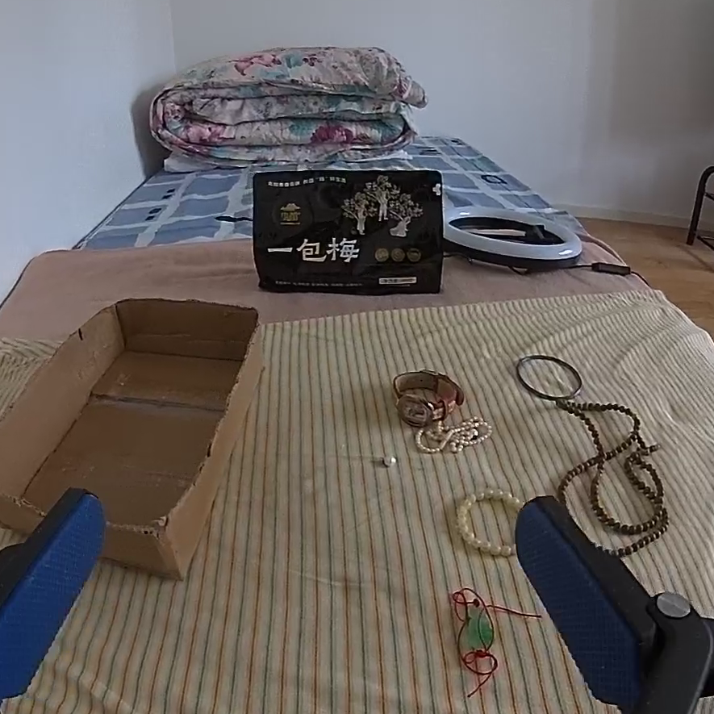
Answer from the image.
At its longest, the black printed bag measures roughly 0.232 m.
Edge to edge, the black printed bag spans 0.150 m.
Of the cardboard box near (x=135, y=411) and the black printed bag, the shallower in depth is the cardboard box.
